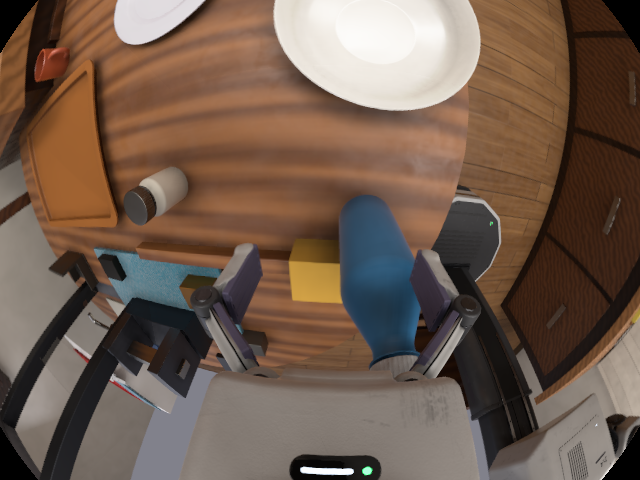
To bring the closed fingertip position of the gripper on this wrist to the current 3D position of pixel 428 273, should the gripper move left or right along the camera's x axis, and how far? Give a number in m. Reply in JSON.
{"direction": "right", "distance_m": 0.047}

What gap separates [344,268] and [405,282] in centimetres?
5.3

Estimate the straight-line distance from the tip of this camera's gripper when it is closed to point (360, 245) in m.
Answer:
0.051

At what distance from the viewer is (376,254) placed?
0.530 ft

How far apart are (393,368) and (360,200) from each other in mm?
191

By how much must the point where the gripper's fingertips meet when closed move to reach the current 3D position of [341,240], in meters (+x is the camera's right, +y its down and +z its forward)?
(0.011, -0.013, 0.088)

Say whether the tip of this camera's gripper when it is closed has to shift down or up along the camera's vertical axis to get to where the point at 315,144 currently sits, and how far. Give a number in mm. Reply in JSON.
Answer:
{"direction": "up", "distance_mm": 125}

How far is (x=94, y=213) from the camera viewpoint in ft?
0.998

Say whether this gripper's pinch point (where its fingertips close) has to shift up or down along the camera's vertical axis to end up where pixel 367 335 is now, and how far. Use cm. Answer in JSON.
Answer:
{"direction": "down", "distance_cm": 4.9}

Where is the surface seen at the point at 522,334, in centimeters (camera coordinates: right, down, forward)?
(153.1, 71.5, 108.2)

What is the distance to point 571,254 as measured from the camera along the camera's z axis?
2.389 ft

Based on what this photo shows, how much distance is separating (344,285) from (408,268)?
5.0cm

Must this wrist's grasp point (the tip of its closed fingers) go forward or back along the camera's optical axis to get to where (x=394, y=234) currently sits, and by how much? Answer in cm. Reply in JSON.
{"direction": "forward", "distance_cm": 5.3}

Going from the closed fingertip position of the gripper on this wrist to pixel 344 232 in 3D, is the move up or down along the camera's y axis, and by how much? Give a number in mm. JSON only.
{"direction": "up", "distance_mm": 21}

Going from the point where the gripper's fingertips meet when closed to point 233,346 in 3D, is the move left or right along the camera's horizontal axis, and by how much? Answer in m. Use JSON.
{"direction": "left", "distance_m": 0.042}

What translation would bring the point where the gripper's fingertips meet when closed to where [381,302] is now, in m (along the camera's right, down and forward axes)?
(0.029, 0.027, 0.002)

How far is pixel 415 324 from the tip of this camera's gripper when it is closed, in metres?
0.068

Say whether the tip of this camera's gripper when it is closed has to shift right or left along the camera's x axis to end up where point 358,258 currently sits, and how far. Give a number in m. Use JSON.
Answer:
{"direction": "right", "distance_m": 0.019}

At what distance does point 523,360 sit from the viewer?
1677 millimetres

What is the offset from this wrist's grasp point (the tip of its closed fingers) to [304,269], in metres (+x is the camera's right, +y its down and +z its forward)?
(-0.029, 0.022, 0.135)
